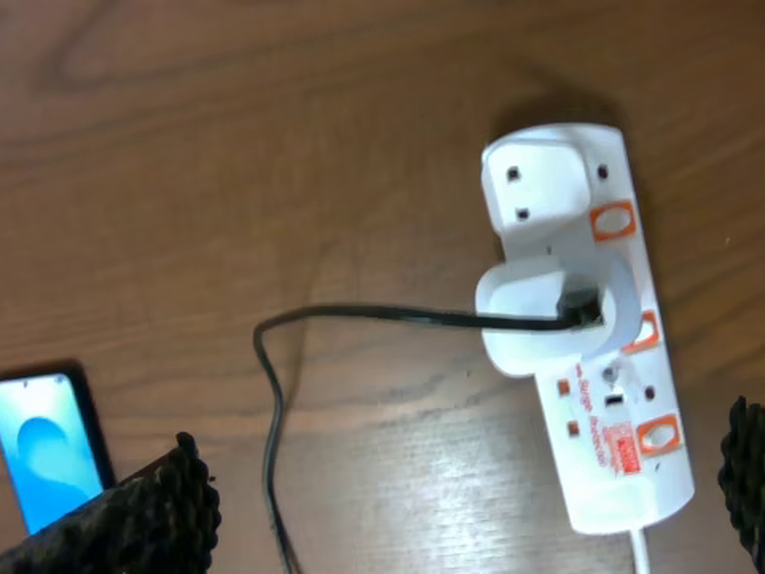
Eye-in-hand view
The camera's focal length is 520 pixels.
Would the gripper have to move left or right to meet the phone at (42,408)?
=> left
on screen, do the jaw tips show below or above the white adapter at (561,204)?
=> below
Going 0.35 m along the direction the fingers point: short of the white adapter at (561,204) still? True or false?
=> false
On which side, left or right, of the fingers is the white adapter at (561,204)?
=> right
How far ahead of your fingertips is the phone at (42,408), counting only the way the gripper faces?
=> 0.197 m
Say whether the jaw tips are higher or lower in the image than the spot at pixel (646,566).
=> higher
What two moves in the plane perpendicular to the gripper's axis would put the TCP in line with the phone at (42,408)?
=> left by 0.268 m, then down by 0.142 m
